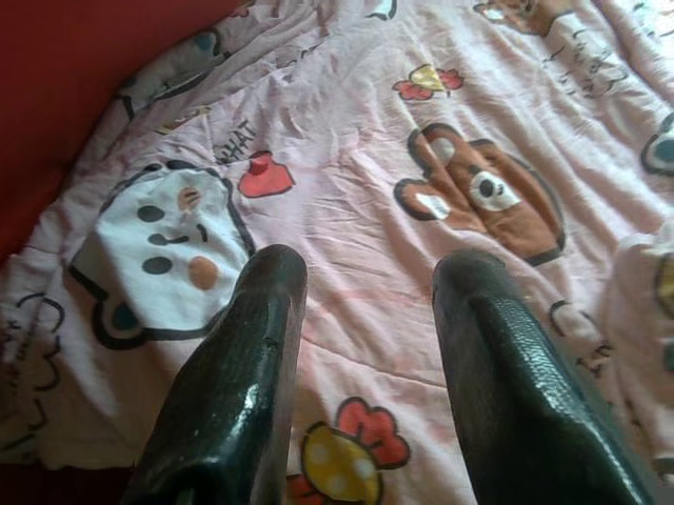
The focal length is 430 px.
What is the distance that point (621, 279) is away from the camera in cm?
35.2

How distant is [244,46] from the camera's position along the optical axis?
63.0 centimetres

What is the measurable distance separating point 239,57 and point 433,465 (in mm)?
578

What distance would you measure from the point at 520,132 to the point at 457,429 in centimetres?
53.7

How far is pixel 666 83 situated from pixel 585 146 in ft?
0.643

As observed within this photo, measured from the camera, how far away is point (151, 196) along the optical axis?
1.349 feet

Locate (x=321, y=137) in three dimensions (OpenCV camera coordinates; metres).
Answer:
(-0.017, -0.139, 0.511)

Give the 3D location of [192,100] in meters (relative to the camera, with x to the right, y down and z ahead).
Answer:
(-0.189, -0.200, 0.555)

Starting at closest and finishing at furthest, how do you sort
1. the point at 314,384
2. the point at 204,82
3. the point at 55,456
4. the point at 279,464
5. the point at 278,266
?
the point at 279,464 → the point at 278,266 → the point at 314,384 → the point at 55,456 → the point at 204,82

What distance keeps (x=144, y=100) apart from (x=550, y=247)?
544 millimetres

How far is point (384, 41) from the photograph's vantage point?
2.061 ft

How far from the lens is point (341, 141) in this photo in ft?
1.681

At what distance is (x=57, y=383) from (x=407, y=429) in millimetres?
293

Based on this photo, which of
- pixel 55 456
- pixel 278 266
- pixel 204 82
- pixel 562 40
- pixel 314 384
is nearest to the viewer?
pixel 278 266

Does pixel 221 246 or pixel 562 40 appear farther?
pixel 562 40

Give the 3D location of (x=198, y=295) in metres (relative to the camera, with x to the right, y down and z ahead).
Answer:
(-0.118, 0.037, 0.365)

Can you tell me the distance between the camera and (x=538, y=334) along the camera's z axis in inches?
2.52

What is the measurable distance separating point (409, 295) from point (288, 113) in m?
0.272

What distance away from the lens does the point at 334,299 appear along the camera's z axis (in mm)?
379

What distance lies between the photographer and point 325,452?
1.029ft

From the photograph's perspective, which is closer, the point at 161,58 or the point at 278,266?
the point at 278,266

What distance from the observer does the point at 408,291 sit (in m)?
0.389

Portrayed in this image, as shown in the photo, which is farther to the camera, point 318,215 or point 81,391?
point 318,215
